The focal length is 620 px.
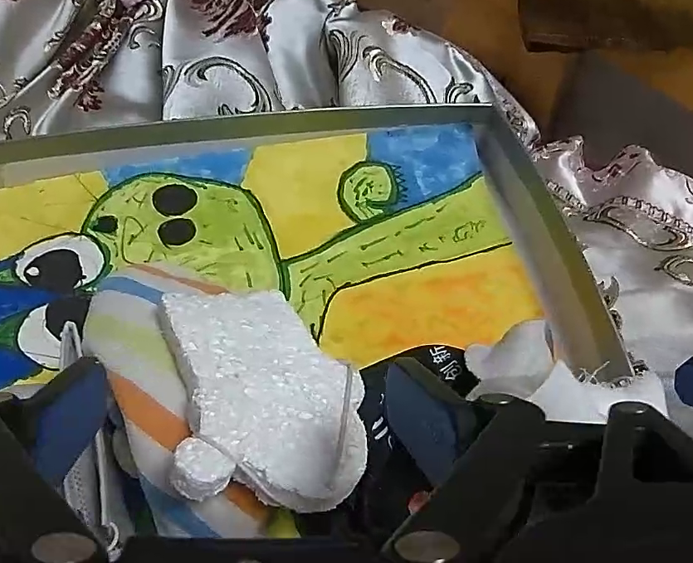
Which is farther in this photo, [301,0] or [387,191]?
[301,0]

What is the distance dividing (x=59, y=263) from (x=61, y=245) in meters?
0.013

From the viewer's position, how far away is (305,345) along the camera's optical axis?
22.7cm

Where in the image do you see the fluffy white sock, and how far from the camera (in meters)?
(264, 395), 0.198 meters

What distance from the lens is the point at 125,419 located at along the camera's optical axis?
19.9cm

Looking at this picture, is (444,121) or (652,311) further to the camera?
(444,121)

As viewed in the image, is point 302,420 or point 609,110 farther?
point 609,110

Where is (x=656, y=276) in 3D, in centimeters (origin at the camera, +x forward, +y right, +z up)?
(29.1, 16.0, -0.1)

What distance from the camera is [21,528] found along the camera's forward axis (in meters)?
0.061

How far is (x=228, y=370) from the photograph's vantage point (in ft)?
0.666

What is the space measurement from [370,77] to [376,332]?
0.185 metres

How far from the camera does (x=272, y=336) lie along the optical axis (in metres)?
0.227

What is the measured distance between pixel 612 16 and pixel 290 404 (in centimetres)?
33.1

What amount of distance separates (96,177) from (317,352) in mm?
196

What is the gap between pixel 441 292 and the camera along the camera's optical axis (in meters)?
0.310

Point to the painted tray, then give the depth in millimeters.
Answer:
(543, 220), 315 millimeters

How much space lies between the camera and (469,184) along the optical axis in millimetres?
355

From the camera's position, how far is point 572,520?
67 millimetres

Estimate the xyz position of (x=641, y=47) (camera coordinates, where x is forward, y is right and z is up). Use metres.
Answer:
(0.364, 0.205, 0.149)
